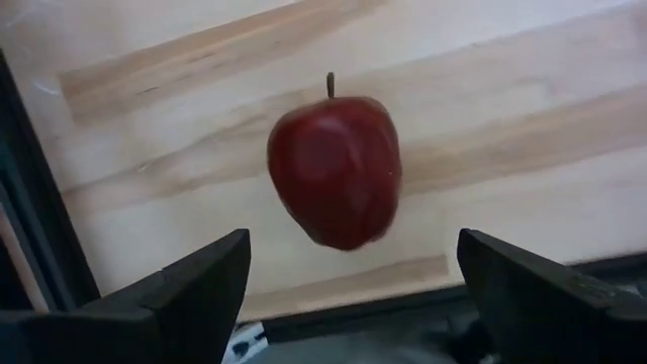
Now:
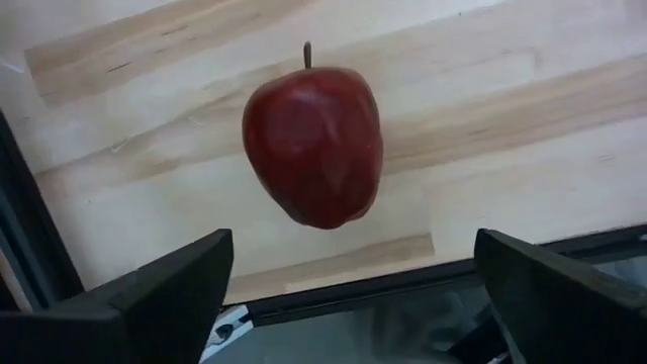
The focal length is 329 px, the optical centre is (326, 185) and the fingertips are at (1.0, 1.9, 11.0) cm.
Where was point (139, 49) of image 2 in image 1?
[166, 73]
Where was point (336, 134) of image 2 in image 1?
[359, 161]
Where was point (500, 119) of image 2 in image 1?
[514, 145]
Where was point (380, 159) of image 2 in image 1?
[400, 184]
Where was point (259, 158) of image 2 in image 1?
[283, 182]
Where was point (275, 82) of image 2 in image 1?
[300, 111]
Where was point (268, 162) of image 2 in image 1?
[292, 186]
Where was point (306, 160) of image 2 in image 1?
[330, 185]
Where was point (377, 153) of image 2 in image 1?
[397, 179]
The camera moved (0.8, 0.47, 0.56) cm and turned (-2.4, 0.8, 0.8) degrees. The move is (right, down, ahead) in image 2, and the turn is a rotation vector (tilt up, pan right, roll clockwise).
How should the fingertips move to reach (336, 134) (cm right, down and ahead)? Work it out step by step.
In image 1: (359, 161)
Lens distortion: small
Corrected for the turn = (359, 161) rotated by (2.4, -0.8, -0.8) degrees = (354, 147)
Disparity in x = 354 − 336 = 18 px
Pixels from centre = 354 − 326 = 28 px
Depth = (focal length × move right − pixels from centre × move ahead) ÷ disparity = (329 × 0.8 − 28 × 0.56) ÷ 18 = (263.2 − 15.68) ÷ 18 = 247.52 ÷ 18 = 13.8 cm
Right of the camera = (x − centre x) × depth ÷ focal length = (336 − 326) × 13.8 ÷ 329 = 0.4 cm
Down from the camera = (y − centre y) × depth ÷ focal length = (134 − 185) × 13.8 ÷ 329 = -2.1 cm
From the fingertips = (right, down, depth) − fingertips = (0.4, -2.1, 13.8) − (1.0, 1.9, 11.0) = (-0.6, -4.0, 2.8) cm
Between the fingers? no
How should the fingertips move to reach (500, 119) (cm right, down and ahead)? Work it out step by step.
In image 1: (514, 145)
Lens distortion: small
Corrected for the turn = (514, 145) rotated by (2.4, -0.8, -0.8) degrees = (508, 129)
Disparity in y = 129 − 119 = 10 px
Pixels from centre = 129 − 185 = -56 px
Depth = (focal length × move down − pixels from centre × move ahead) ÷ disparity = (329 × 0.47 − (-56) × 0.56) ÷ 10 = (154.63 − (-31.36)) ÷ 10 = 185.99 ÷ 10 = 18.6 cm
Right of the camera ≈ 10.0 cm
Down from the camera ≈ -3.7 cm
From the fingertips = (right, down, depth) − fingertips = (10.0, -3.7, 18.6) − (1.0, 1.9, 11.0) = (9.0, -5.6, 7.6) cm
Between the fingers? no
